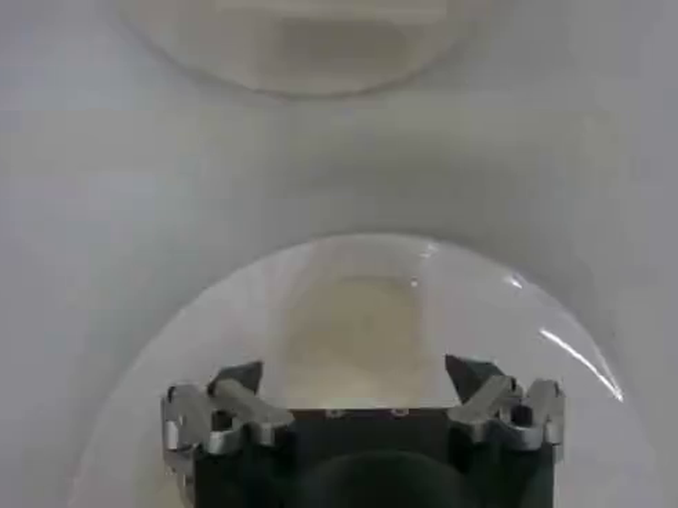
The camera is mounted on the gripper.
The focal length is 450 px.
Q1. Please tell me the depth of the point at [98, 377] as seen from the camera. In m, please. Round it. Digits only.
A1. 0.24

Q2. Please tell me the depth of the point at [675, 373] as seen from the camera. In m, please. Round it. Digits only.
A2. 0.28

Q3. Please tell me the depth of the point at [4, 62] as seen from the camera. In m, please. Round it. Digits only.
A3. 0.27

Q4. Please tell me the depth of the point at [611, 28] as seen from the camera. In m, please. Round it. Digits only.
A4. 0.33

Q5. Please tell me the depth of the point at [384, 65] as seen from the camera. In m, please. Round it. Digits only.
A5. 0.29

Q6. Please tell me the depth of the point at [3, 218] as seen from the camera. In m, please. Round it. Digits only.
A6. 0.25

